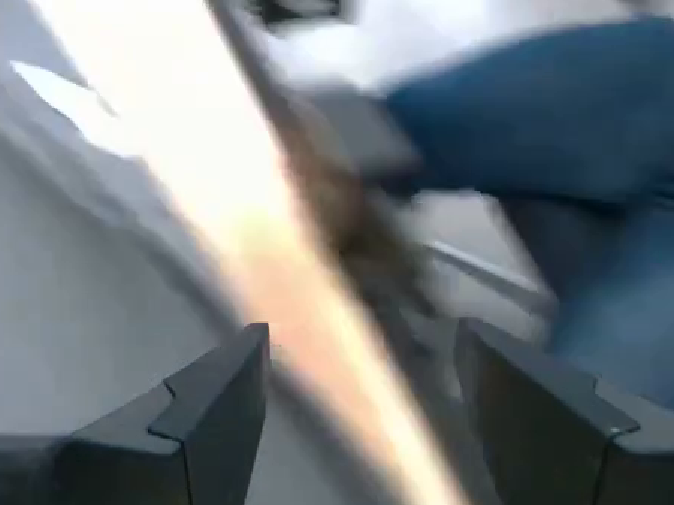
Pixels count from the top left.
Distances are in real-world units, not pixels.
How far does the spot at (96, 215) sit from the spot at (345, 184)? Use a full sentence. Between the spot at (345, 184) and the spot at (96, 215), the distance is 108 mm.
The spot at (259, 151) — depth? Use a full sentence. Relative to the camera, the spot at (259, 151) sits at a depth of 226 mm.
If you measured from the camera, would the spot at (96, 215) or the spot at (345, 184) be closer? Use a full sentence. Of the spot at (345, 184) and the spot at (96, 215), the one nearer the lens is the spot at (345, 184).
